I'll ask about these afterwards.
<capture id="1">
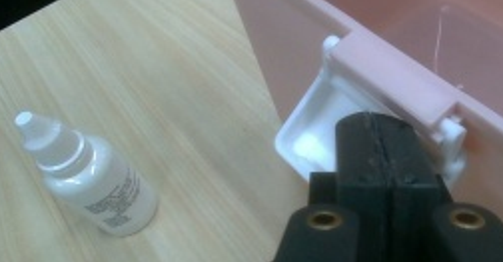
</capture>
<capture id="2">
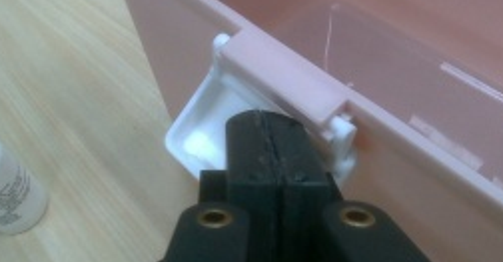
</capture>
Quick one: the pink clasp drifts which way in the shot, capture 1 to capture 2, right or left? left
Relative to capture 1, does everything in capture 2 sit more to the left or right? left
